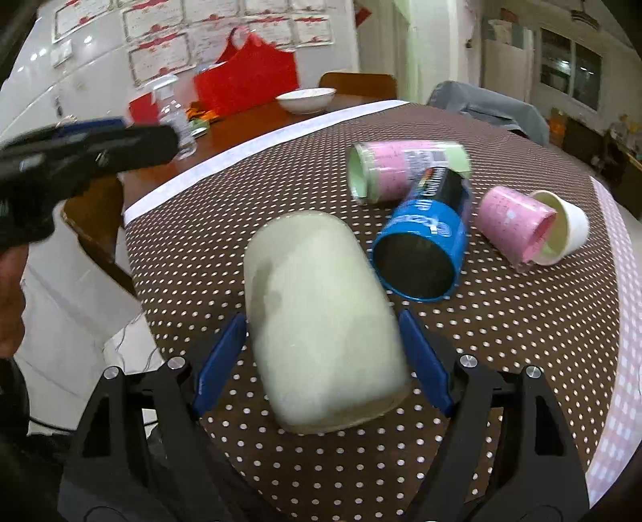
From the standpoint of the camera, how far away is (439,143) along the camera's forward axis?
240 mm

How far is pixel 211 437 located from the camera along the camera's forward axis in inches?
4.43

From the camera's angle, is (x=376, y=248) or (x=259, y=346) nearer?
(x=259, y=346)

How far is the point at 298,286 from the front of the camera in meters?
0.101

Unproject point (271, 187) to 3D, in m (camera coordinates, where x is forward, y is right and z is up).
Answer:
(0.320, -0.067, 0.082)

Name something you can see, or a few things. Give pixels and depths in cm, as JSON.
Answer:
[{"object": "pale green cup", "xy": [321, 321], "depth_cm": 9.1}]

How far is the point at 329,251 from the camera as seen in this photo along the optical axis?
11.2 cm

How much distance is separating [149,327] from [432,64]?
2548 mm

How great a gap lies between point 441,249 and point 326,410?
4.52 inches

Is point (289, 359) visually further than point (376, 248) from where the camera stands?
No

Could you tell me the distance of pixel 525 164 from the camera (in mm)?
339

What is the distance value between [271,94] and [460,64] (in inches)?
76.82

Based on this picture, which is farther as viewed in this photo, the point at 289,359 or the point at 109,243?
the point at 109,243

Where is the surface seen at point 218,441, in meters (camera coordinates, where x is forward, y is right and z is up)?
(0.111, -0.066, -0.121)

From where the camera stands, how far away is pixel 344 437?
0.115m

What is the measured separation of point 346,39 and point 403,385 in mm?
1746

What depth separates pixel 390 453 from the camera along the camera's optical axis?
0.104 m

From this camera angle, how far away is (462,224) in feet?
0.526
